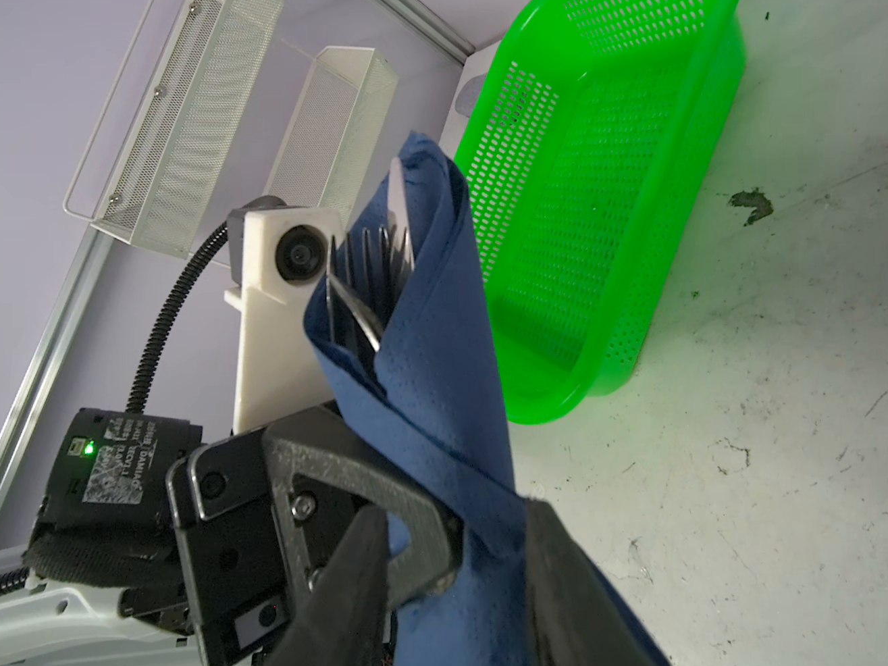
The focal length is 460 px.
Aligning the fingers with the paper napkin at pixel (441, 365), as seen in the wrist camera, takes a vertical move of 2.2 cm up.
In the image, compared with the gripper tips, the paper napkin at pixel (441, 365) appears higher.
